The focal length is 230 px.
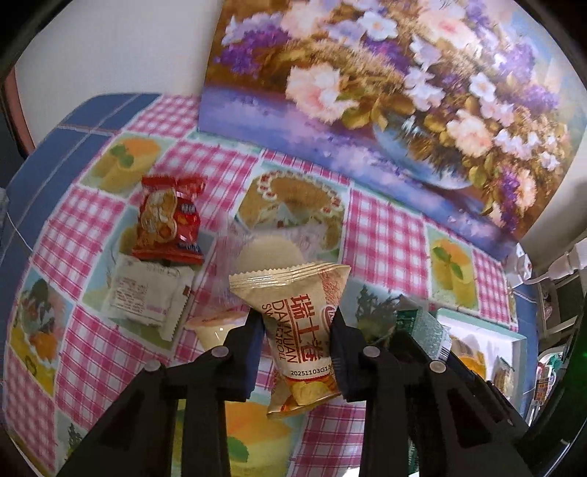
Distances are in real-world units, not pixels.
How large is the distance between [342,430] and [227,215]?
0.786 ft

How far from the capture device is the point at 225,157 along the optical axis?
26.0 centimetres

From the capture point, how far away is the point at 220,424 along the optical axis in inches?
1.82

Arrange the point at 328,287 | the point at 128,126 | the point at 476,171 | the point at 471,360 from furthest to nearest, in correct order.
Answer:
the point at 128,126, the point at 476,171, the point at 471,360, the point at 328,287

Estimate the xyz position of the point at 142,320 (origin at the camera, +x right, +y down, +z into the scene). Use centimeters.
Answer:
(-12.1, 5.5, 14.7)

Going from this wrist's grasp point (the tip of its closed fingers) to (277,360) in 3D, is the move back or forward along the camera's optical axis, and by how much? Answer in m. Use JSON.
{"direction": "back", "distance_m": 0.023}

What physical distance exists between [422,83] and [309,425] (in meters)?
0.37

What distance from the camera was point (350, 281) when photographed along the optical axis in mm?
222

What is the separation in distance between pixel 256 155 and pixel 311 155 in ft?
0.23

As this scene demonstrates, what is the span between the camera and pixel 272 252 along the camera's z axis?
0.568ft

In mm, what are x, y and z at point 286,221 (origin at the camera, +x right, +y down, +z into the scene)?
(-6, -33, 237)

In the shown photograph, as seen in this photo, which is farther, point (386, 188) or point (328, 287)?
point (386, 188)

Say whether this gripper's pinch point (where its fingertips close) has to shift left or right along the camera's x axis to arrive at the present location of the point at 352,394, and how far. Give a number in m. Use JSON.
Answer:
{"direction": "right", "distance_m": 0.021}

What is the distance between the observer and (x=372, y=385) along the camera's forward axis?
0.06 meters

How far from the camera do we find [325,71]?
0.20m

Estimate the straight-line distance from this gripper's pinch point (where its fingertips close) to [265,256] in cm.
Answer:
5.5

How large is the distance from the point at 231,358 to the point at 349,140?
26.9 centimetres

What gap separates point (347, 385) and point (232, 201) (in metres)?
0.21

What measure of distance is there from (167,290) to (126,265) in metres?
0.05

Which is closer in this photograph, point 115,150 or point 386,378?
point 386,378

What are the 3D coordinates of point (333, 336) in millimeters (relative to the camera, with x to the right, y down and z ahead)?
(18, 37, 94)

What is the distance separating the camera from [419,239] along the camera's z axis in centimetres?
27.4

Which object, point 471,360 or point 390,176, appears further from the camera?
point 390,176

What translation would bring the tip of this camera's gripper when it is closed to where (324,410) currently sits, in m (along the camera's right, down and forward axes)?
(0.028, 0.104, 0.031)

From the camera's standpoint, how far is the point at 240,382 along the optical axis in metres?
0.07

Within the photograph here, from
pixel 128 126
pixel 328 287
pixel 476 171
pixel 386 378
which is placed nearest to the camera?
pixel 386 378

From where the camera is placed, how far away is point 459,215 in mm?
280
